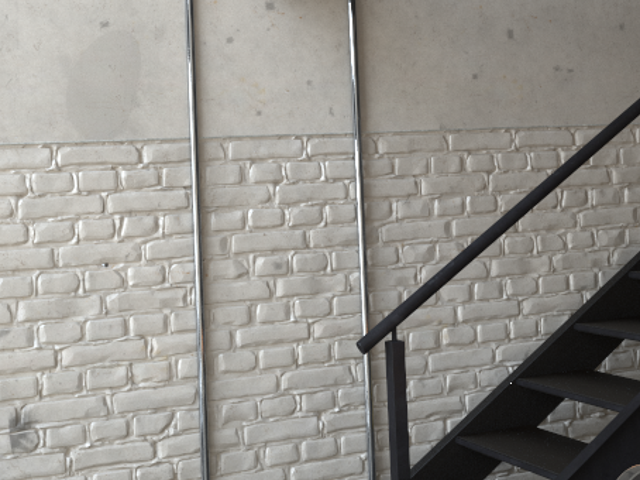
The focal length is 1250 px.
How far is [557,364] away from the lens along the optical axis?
4.40 m

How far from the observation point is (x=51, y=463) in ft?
13.2

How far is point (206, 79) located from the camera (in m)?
4.14

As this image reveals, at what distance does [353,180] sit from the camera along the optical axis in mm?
4342

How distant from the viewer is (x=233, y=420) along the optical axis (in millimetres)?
4225

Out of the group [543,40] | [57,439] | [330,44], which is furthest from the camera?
[543,40]

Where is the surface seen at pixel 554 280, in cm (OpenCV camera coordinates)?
(87, 15, 464)

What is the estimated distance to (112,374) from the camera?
407cm

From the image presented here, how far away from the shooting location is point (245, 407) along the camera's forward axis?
167 inches

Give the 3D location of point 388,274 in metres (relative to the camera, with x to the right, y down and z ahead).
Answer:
(0.24, 0.12, 4.40)

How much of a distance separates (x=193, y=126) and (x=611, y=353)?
5.99 feet

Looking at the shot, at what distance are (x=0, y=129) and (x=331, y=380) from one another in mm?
1362

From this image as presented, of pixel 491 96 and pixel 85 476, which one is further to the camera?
pixel 491 96

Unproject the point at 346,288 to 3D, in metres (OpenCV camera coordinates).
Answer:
(0.09, 0.16, 4.34)

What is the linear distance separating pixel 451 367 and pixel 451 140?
2.65ft

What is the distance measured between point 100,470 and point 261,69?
1.36 m

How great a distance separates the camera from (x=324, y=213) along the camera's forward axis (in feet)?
14.1

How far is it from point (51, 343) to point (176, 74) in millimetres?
923

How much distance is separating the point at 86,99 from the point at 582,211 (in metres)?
1.88

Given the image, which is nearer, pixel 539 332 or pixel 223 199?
pixel 223 199

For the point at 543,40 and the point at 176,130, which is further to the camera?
the point at 543,40

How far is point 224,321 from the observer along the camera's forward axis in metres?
4.20

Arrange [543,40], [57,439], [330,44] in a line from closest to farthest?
[57,439] < [330,44] < [543,40]
